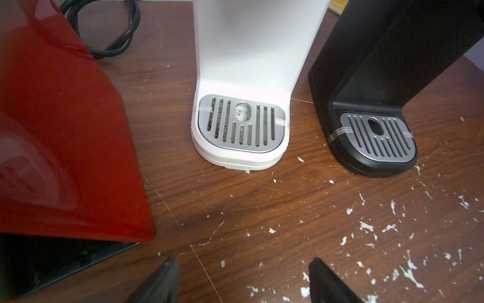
the black machine at <394, 42> offset from fingertips along pointing direction:
14.0 cm
fingertip-to-black machine at <394, 42> lateral offset:
15.4 cm right
